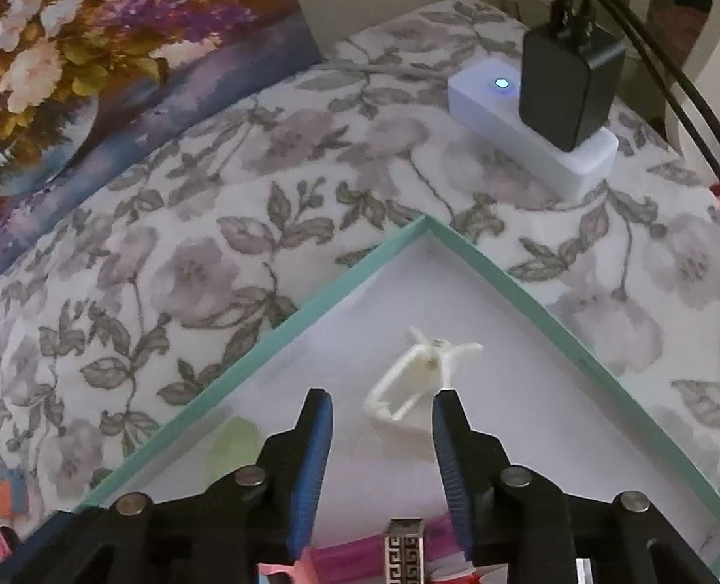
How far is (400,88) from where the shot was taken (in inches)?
11.23

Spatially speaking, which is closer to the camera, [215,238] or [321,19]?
[215,238]

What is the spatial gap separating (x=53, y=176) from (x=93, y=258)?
11.8 centimetres

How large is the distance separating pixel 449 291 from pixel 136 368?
0.668ft

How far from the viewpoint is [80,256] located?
303 millimetres

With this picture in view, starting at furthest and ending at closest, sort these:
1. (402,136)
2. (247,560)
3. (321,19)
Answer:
(321,19), (402,136), (247,560)

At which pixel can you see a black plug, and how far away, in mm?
[570, 83], 154 mm

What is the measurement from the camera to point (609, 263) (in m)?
0.190

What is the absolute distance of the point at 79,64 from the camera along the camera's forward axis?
0.244m

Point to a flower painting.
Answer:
[24,30]

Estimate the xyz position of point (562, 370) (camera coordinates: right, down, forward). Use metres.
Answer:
(0.096, 0.037, 0.170)

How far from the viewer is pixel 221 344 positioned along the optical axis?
0.226 metres

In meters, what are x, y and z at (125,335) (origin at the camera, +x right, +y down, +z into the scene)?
(-0.166, 0.030, 0.249)

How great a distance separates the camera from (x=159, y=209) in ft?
0.962

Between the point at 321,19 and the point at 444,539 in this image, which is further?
the point at 321,19

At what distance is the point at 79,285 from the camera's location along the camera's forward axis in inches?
11.25

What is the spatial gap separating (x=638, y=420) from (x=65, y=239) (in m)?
0.472

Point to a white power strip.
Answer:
(523, 133)

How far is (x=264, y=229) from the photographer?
0.833 feet

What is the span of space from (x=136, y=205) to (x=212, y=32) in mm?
164

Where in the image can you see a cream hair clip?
(416, 376)
